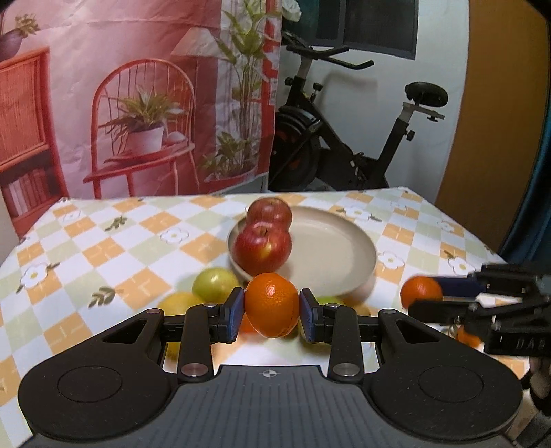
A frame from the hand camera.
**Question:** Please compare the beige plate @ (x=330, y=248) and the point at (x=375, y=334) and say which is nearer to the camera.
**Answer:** the point at (x=375, y=334)

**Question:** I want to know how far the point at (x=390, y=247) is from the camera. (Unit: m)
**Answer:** 0.372 m

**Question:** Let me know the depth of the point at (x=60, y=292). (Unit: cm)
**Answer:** 23.9 cm

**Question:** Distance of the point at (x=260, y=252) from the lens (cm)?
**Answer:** 26.4 cm

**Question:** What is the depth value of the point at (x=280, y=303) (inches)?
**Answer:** 5.7 in

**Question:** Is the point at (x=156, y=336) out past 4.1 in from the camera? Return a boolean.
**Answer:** false

